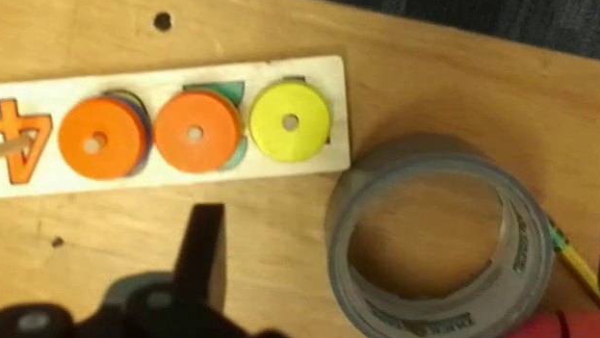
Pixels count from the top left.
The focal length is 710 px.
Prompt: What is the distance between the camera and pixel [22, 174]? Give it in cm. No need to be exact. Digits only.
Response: 33

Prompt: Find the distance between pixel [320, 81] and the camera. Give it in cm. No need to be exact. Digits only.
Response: 32

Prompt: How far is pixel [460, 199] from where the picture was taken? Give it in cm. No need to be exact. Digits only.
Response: 34

